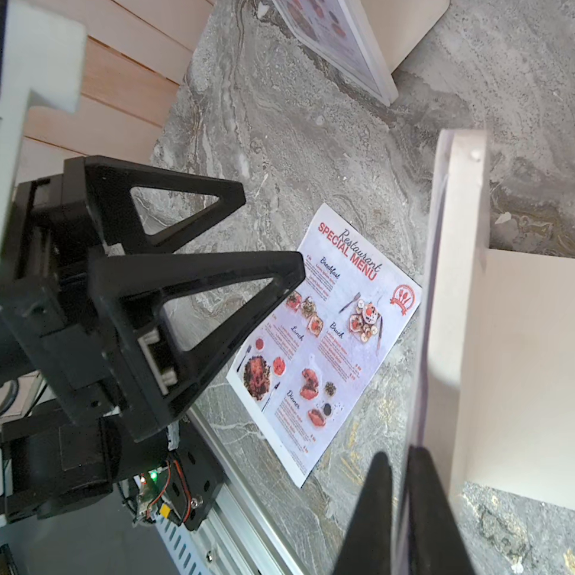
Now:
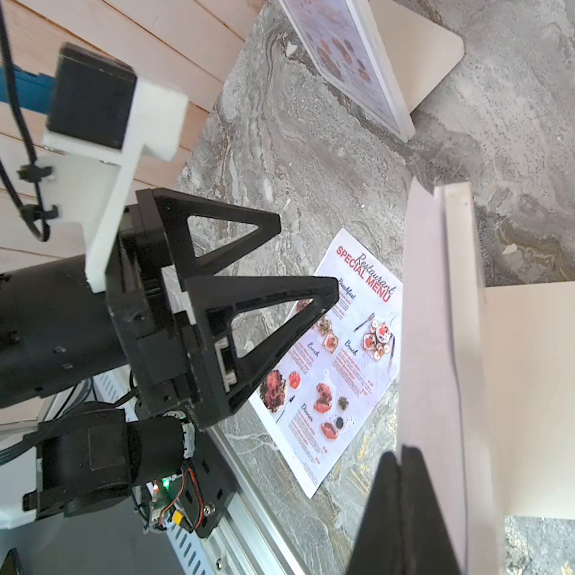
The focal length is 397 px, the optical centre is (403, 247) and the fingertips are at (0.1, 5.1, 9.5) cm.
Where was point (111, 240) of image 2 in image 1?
[2, 215]
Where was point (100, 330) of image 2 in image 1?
out of view
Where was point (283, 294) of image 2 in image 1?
[230, 274]
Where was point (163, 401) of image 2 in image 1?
[91, 408]
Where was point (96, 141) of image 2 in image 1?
out of view
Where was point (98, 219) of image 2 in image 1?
out of view
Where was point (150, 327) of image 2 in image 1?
[57, 321]
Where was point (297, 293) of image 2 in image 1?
[250, 272]
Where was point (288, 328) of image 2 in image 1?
[243, 314]
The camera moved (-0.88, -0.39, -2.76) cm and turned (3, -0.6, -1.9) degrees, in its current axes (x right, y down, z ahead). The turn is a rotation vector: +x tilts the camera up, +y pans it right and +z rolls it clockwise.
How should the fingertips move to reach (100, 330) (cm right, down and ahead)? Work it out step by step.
Same point in image 1: out of view, so can't triangulate
Depth by eye ≈ 17.7 cm
Right of the camera ≈ -13.5 cm
Down from the camera ≈ 3.5 cm
From the fingertips = (right, down, depth) - fingertips = (-13.5, 3.5, 17.7) - (0.1, 5.1, 9.5) = (-13.6, -1.6, 8.2) cm
Would the fingertips close on that exact spot? no
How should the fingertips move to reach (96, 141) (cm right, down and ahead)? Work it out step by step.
Same point in image 1: out of view, so can't triangulate
Depth by eye ≈ 16.1 cm
Right of the camera ≈ -12.5 cm
Down from the camera ≈ -4.0 cm
From the fingertips = (right, down, depth) - fingertips = (-12.5, -4.0, 16.1) - (0.1, 5.1, 9.5) = (-12.6, -9.1, 6.6) cm
Would the fingertips close on that exact spot? no
